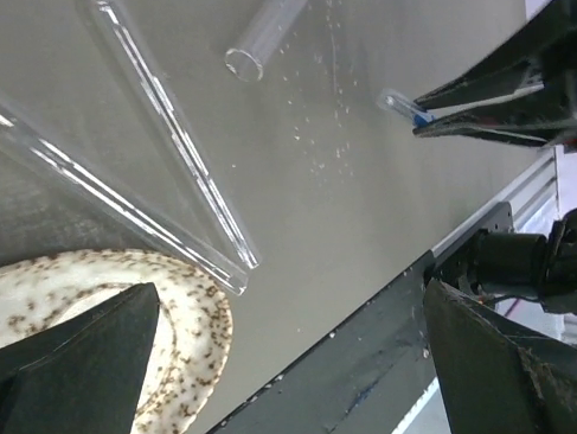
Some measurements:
### Depth to the spot at column 311, row 365, please. (in mm) Roughly is fine. Just the number.
304

### Let me know the depth of the spot at column 62, row 298. (in mm) Roughly is fine. Just the number.
186

### what is distance of the spot at column 63, row 184 to the camera
(in mm) Roughly is fine. Just the number.
191

### In three-dimensional space, how far apart are the spot at column 61, row 88 and the spot at column 146, row 415? (in mm) Roughly is fine. Just the number.
151

### hey which is further back, the spot at column 478, row 334 or the spot at column 61, row 88
spot at column 61, row 88

### Tell me the distance from the viewpoint to the spot at column 146, row 415. (in mm) Roughly is fine. Just the number.
214

### What distance separates the spot at column 410, row 24 from the camera? (in mm) Roughly is fine. Just the number.
388

